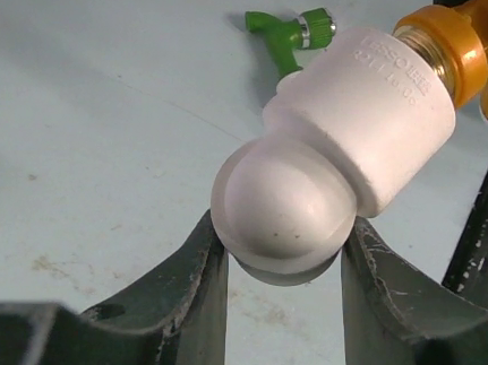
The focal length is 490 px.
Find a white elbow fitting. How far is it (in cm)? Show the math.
Pixel: (360, 113)
Opposite edges: (232, 253), (417, 53)
Span in pixels = √((417 - 232)² + (253 - 53)²) = 272 px
Real span ≈ 6.0 cm
Distance = focal length · real span / span in pixels = 490 · 6.0 / 272 = 10.8 cm
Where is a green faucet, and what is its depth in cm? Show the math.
Pixel: (304, 34)
Opposite edges: (267, 45), (322, 7)
Span in pixels = √((322 - 267)² + (45 - 7)²) = 67 px
Real span ≈ 6.6 cm
Distance = focal length · real span / span in pixels = 490 · 6.6 / 67 = 48.3 cm
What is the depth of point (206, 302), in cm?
9.0
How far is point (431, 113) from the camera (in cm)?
10.8
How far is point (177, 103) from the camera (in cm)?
43.3
